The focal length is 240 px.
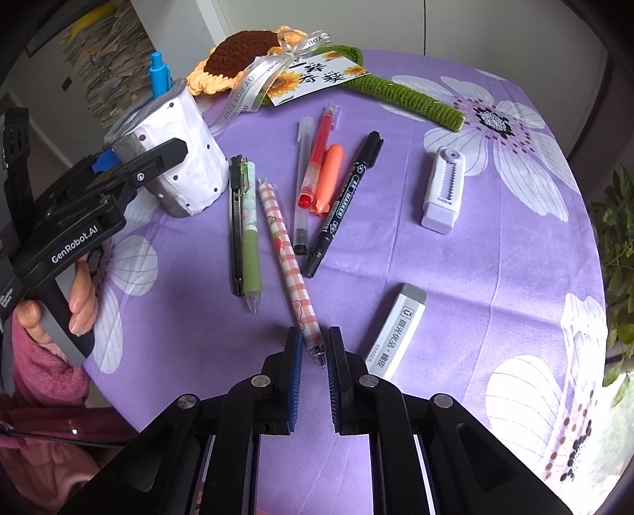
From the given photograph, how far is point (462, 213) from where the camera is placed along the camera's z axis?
14.3 centimetres

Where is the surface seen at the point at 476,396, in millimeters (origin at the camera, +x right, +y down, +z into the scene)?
(88, 68, 98)

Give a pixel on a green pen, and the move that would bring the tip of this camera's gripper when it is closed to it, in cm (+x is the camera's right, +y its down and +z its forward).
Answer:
(249, 246), offset (-4.2, -5.2, 2.0)

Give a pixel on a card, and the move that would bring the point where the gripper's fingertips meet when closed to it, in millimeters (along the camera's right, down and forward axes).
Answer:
[317,79], offset (1, -238, 71)

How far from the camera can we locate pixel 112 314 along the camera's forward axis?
16.1 centimetres

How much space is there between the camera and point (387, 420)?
56 millimetres

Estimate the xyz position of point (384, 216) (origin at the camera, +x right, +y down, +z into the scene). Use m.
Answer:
(0.045, -0.035, 0.151)

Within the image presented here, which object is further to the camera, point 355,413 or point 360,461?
point 360,461

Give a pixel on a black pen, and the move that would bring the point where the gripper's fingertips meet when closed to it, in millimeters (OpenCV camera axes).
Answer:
[236,226], offset (-56, -68, 34)

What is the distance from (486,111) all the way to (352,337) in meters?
0.285

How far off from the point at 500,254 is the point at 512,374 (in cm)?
7.7

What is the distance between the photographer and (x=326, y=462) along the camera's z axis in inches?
3.95

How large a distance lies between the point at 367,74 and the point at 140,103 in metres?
0.219

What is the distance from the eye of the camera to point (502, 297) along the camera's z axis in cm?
11.5

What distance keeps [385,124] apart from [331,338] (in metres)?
0.195

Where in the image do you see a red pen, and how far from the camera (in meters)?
[317,155], 0.169 meters

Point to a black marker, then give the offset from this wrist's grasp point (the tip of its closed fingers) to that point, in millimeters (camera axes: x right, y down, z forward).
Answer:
(344, 202), offset (18, -81, 24)

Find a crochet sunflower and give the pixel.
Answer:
(241, 55)

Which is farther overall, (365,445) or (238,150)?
(238,150)

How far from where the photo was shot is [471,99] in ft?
0.648

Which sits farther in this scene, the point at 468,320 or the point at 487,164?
the point at 487,164

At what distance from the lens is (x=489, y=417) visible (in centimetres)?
9.1

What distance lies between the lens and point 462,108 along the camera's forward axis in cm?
19.0
